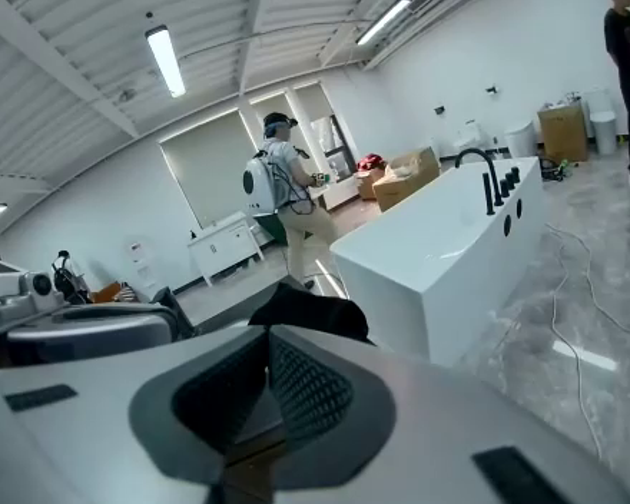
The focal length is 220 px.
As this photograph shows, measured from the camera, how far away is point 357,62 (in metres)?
3.865

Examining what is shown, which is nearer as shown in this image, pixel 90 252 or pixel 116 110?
pixel 116 110

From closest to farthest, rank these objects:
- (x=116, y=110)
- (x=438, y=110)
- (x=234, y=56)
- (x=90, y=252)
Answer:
(x=116, y=110), (x=234, y=56), (x=90, y=252), (x=438, y=110)

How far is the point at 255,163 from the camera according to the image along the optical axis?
4.789 ft

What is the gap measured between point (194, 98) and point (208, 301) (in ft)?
10.605

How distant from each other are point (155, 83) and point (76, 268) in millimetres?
3460

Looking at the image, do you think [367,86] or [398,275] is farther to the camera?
[367,86]

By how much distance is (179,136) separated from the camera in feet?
9.467

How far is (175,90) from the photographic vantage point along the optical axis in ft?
5.706

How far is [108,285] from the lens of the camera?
9.069 ft

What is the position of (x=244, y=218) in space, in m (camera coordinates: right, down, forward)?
(-1.087, -0.512, 3.165)

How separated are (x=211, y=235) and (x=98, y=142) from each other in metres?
2.458

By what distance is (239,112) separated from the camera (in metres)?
3.214

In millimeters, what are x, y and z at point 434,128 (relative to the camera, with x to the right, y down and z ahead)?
(2651, -2497, 3981)

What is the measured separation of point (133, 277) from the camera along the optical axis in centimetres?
296.5

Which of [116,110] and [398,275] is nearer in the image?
[398,275]

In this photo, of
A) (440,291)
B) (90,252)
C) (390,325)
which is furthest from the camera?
(90,252)

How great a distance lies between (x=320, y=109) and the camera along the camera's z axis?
3.905 m

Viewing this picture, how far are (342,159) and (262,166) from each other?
3.530 metres

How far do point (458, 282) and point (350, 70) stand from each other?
16.728 ft

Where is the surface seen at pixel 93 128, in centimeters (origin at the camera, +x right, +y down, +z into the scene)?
(-296.7, -163.4, 166.1)

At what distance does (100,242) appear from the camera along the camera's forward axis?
2588mm

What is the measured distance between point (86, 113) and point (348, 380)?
3421 millimetres
